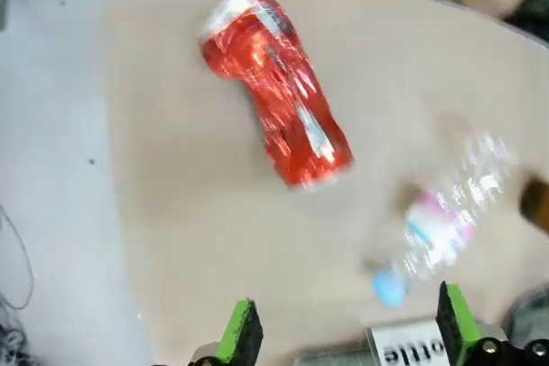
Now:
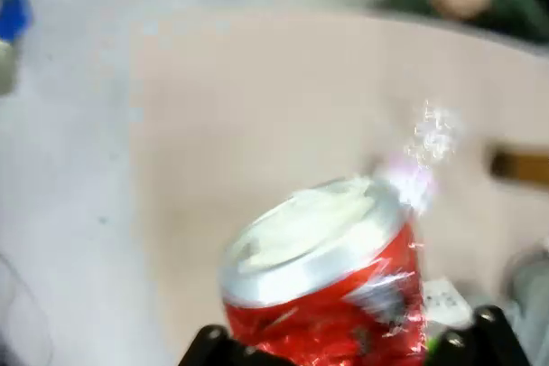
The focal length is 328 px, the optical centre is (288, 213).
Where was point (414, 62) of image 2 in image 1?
[474, 76]
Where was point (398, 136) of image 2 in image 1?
[438, 163]
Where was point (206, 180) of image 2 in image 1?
[200, 195]
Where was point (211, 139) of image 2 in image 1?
[211, 146]
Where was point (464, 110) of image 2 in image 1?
[514, 139]
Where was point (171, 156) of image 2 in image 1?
[158, 163]
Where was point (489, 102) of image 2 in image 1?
[540, 133]
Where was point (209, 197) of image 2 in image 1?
[203, 215]
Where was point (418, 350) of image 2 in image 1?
on the gripper
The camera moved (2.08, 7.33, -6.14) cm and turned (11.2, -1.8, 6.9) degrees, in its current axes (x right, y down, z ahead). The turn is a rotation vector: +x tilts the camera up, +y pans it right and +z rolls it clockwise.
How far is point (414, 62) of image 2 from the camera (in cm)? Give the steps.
Match in image 1: (474, 76)
Lens distortion: too large to triangulate
Depth by eye ≈ 31.6 cm
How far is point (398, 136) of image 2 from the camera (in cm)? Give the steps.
Match in image 1: (438, 163)
Lens distortion: too large to triangulate
Depth by eye ≈ 33.1 cm
